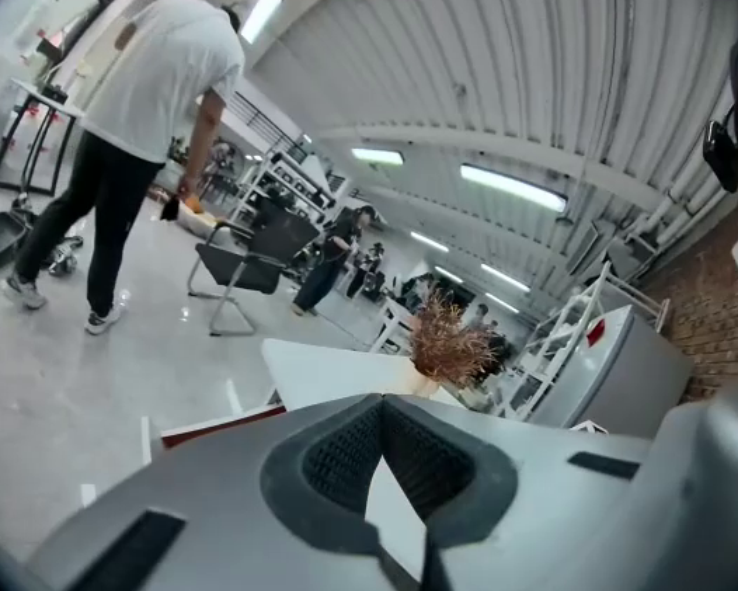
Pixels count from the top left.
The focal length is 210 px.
### Is pixel (x=416, y=170) out past 5ft from the camera?
Options: Yes | No
Yes

### depth check: pixel (x=396, y=323) beyond the desk at (x=334, y=369)?
Options: Yes | No
Yes

### Pixel (x=535, y=135) — depth?
Options: 2.4ft | 4.6ft
4.6ft

### Estimate the camera's range to pixel (x=448, y=134).
Options: 1.6ft | 0.8ft | 6.7ft | 3.3ft
6.7ft

### Is the gap between the camera and pixel (x=449, y=211) smaller than 32ft?
Options: Yes | No
Yes

### How distant is the desk at (x=334, y=369) from pixel (x=211, y=402)?
Options: 7.9ft | 4.8ft | 3.0ft
3.0ft

